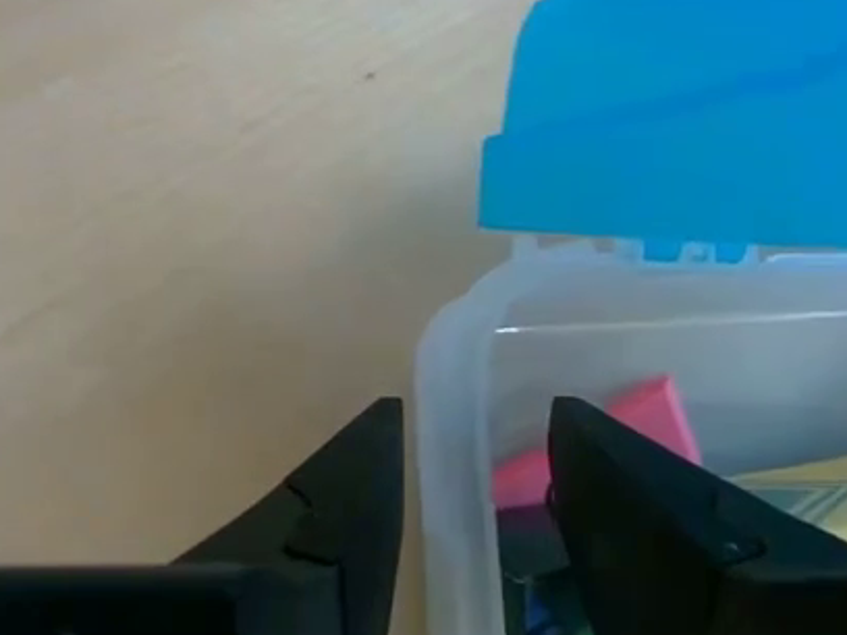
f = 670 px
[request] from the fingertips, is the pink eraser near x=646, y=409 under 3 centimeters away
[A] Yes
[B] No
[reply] B
